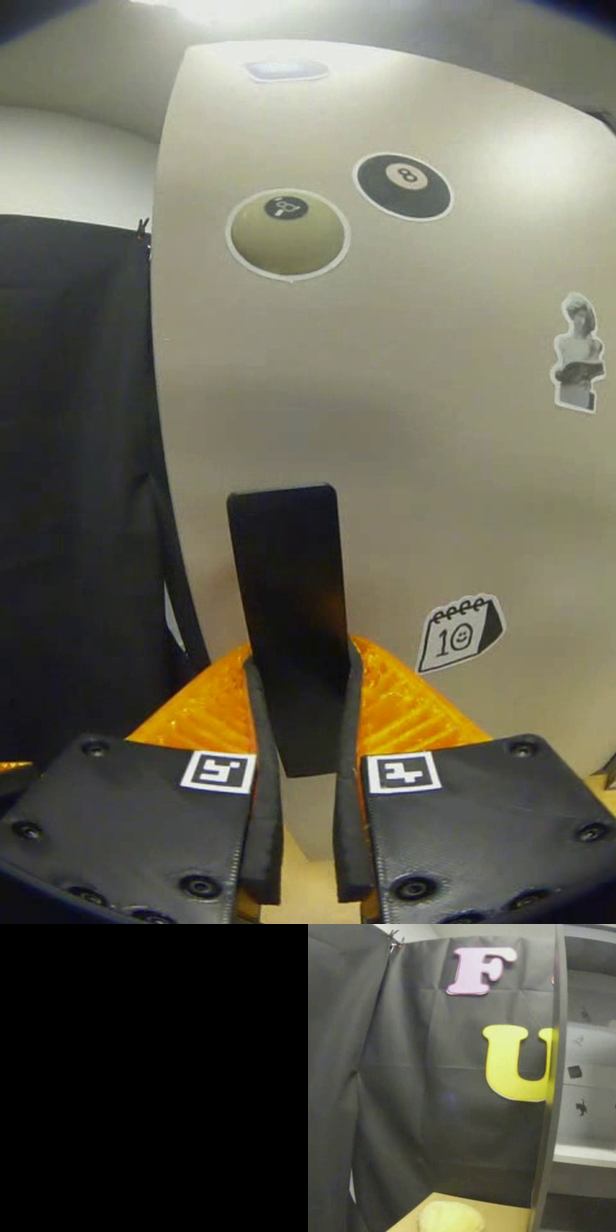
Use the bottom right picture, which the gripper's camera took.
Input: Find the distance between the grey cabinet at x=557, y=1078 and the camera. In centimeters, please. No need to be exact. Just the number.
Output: 46
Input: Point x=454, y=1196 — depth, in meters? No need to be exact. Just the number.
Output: 0.95
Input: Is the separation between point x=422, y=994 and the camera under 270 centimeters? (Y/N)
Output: Y
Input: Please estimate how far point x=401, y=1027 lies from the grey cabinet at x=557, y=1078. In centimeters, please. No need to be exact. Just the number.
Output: 85
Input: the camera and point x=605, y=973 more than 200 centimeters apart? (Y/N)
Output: N
